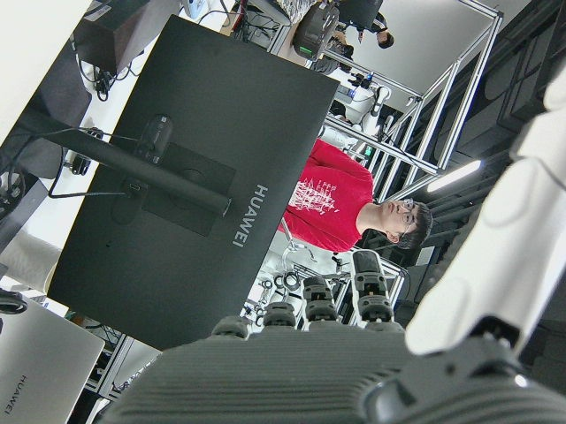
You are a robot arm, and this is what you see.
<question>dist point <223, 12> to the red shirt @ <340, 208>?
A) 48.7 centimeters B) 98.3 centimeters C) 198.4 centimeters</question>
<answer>B</answer>
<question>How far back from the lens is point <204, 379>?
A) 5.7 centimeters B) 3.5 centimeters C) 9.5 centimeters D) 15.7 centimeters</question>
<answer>C</answer>
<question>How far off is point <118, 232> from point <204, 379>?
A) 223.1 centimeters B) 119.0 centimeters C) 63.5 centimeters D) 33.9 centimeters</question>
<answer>C</answer>
